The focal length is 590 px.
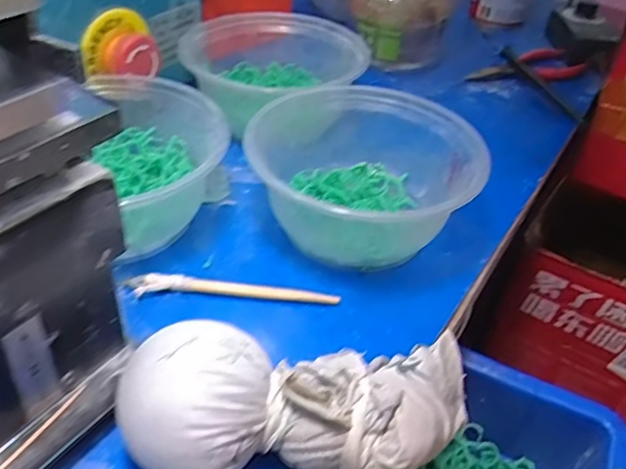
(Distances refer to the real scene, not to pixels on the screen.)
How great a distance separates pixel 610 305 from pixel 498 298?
0.099 meters

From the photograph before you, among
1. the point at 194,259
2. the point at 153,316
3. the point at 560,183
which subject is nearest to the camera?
the point at 153,316

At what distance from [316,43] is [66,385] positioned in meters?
0.333

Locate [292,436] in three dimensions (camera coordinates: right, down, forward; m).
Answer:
(-0.008, 0.078, 0.229)

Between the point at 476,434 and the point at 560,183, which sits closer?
the point at 476,434

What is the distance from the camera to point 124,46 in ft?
1.224

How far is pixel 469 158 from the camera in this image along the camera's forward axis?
1.132ft

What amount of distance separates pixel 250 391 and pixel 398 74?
1.291 ft

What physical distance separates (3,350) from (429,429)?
0.524 ft

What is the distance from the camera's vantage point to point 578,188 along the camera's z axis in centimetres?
59.4

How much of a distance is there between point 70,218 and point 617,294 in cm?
45.8

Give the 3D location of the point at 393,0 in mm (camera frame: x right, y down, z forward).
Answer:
(68, -197, 496)

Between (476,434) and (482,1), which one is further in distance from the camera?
(482,1)

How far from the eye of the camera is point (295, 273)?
13.33 inches

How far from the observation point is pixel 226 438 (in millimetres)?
216

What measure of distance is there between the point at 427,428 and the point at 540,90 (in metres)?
0.387

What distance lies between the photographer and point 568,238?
71.3 cm

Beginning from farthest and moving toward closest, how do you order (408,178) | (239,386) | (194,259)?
(408,178), (194,259), (239,386)

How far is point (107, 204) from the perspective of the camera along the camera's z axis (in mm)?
215

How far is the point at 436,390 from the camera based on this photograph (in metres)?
0.251

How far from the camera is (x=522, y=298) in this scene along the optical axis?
0.559 metres

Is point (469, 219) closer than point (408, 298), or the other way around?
point (408, 298)

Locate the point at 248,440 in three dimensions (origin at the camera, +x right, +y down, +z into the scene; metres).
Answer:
(-0.024, 0.078, 0.222)
